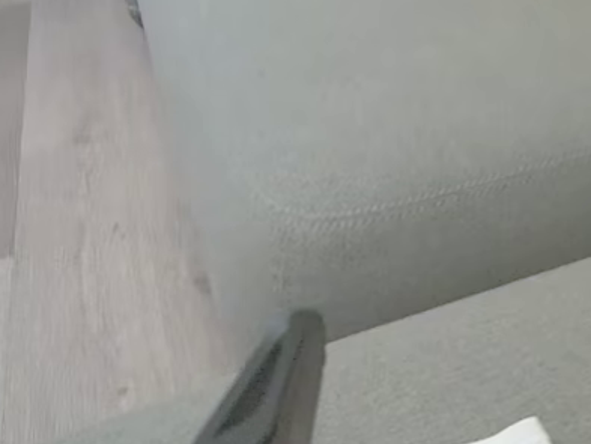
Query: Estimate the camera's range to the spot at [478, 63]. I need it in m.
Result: 0.622 metres
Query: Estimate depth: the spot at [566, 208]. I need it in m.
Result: 0.534 metres
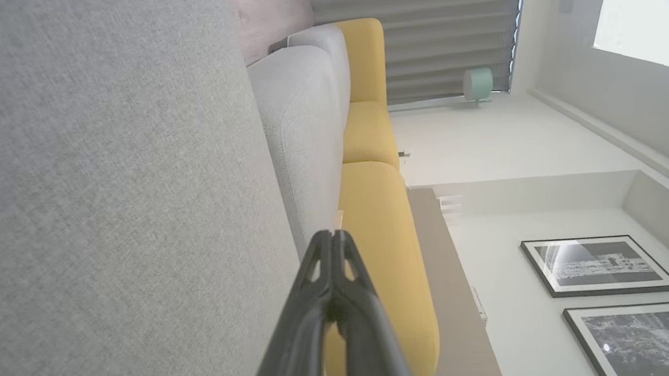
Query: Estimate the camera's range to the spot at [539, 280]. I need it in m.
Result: 1.654 metres
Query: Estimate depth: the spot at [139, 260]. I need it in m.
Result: 0.167 metres
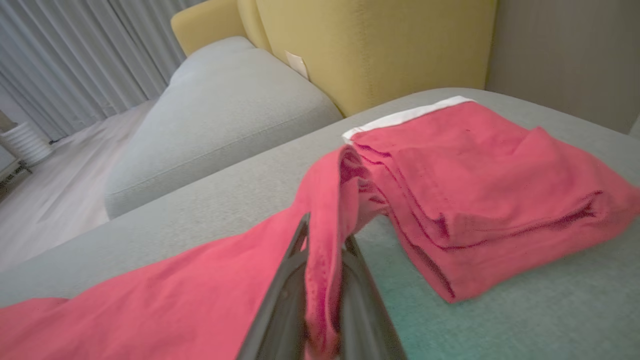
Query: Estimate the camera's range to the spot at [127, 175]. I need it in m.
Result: 0.505 metres
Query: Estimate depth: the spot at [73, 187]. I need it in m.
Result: 1.553 metres
